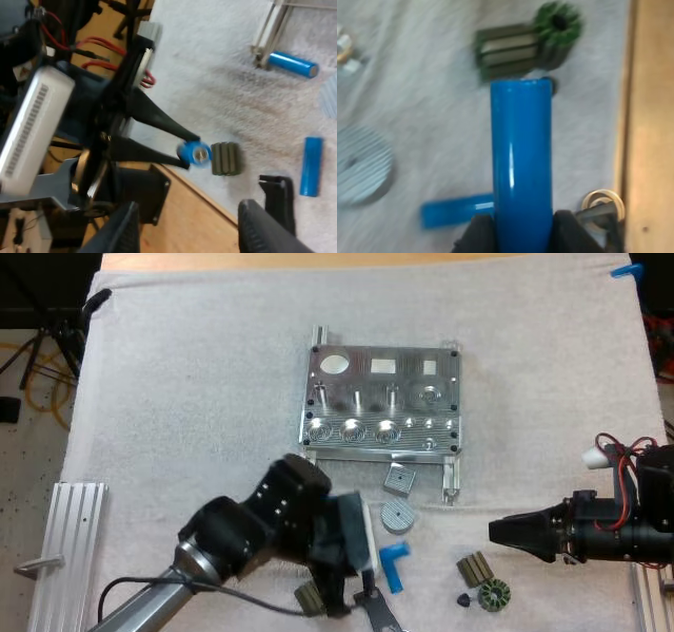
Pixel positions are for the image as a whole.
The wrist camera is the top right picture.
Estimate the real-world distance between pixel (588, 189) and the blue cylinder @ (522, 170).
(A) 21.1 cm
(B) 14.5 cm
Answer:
A
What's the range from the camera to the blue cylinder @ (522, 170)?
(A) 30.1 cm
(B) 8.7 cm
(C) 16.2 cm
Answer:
B
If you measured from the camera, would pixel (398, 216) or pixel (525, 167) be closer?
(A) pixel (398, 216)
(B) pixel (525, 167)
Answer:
B
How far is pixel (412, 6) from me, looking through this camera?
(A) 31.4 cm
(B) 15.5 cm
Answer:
A
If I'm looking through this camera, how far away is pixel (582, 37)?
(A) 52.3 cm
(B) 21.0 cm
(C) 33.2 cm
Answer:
C
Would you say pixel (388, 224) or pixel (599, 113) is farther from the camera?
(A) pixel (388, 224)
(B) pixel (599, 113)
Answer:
B
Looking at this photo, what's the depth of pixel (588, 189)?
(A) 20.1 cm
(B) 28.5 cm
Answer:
B
